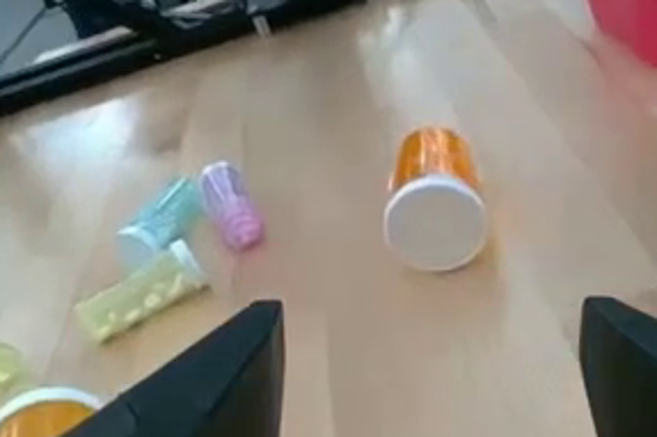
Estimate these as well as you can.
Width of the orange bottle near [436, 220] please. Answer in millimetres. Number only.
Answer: 38
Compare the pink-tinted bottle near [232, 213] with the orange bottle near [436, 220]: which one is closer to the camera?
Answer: orange bottle
